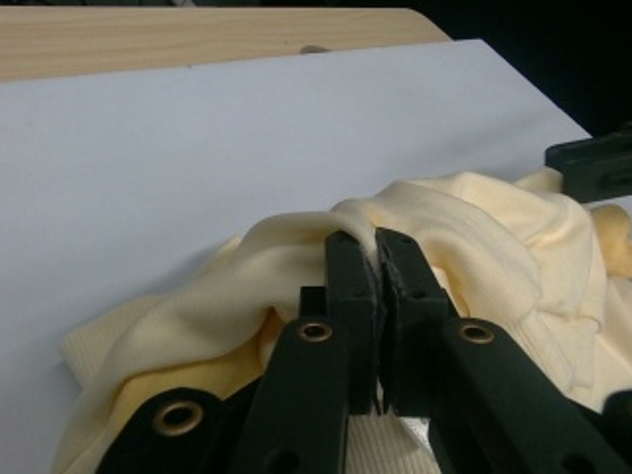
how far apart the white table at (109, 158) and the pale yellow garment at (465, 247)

7.1 inches

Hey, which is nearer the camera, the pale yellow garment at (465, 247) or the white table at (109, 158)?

The pale yellow garment

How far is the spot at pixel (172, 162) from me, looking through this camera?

8.9 inches

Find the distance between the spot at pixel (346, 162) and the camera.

11.0 inches

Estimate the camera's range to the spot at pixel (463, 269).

4.1 inches

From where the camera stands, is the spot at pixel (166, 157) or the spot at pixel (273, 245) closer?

The spot at pixel (273, 245)

